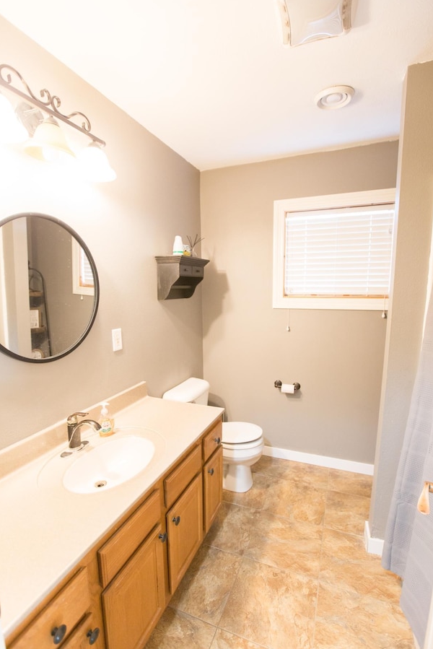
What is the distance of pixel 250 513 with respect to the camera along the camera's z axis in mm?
2043

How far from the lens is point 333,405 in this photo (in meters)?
2.49

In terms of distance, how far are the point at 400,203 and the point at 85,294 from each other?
158 centimetres

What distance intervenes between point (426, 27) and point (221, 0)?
0.80m

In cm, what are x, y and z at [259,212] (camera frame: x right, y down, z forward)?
(35, -90, 251)

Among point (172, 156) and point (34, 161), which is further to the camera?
point (172, 156)

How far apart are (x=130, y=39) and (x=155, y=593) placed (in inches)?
85.8

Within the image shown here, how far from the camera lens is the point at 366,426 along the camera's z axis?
2407 millimetres

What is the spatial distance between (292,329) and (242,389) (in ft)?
2.30

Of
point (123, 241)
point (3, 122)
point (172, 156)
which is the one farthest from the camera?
point (172, 156)

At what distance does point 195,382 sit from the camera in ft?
8.01

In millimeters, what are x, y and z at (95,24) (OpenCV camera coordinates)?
(-451, -1118, 1180)

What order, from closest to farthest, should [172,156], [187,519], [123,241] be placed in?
[187,519] → [123,241] → [172,156]

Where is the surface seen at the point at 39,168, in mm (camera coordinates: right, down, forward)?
(-711, -623, 1253)

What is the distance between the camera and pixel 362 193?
2.24 metres

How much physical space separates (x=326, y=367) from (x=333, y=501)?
0.96m

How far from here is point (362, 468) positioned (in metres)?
2.46

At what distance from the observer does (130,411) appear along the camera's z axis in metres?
1.74

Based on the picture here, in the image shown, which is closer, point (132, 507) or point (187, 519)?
point (132, 507)

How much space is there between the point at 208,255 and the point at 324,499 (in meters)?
2.10

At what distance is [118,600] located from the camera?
0.98 metres

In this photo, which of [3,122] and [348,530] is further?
[348,530]

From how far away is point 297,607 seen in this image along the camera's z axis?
144 centimetres
